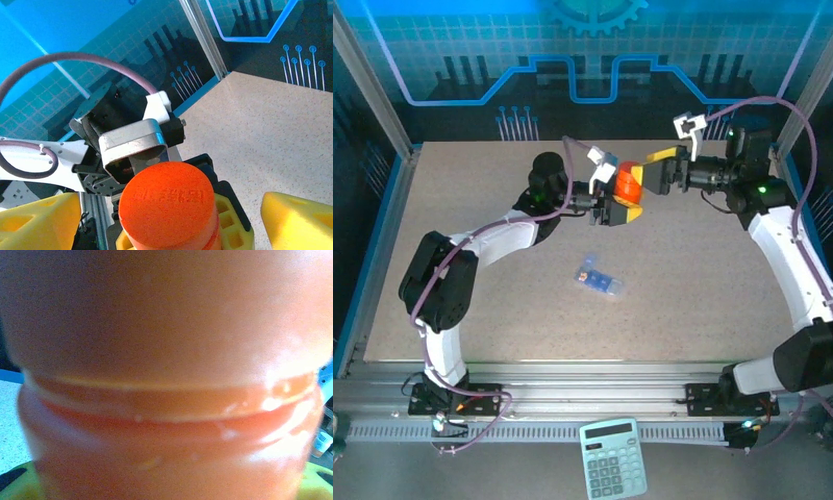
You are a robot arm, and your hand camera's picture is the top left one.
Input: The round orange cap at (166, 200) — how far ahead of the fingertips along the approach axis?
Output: 0.8 centimeters.
